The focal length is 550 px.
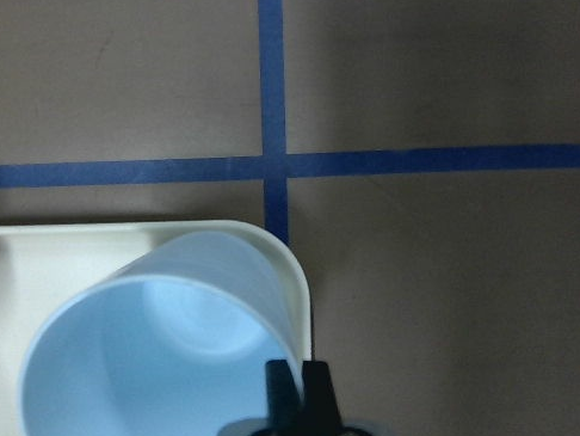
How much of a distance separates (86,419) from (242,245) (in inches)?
3.30

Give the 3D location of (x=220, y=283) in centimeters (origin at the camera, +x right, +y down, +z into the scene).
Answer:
(-2.0, 1.8, 15.5)

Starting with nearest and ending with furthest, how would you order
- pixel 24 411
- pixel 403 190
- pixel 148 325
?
pixel 24 411, pixel 148 325, pixel 403 190

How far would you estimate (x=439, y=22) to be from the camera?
0.223 metres

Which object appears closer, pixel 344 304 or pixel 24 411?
pixel 24 411

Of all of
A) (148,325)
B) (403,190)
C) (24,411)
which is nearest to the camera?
(24,411)

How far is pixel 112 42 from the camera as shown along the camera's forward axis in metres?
0.222

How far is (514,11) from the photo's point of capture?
0.223 metres

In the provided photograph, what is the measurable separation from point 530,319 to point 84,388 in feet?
0.594

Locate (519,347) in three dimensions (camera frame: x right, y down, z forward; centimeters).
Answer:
(9.8, 5.5, 24.5)

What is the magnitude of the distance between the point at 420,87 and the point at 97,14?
13.6cm

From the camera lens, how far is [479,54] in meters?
0.225

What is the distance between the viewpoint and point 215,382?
0.207 m

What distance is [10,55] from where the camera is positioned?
0.223 metres

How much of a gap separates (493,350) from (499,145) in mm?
88

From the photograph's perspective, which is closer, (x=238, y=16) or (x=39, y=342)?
(x=39, y=342)

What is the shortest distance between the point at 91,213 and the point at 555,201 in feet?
0.640

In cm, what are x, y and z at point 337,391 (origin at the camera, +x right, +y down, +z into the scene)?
(2.0, 7.6, 24.7)

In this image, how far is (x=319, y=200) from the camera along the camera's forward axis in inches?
9.20

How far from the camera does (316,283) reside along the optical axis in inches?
9.42

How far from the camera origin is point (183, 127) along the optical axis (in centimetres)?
22.8

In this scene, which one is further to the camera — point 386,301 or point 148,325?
point 386,301

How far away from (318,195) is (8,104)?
0.136 m
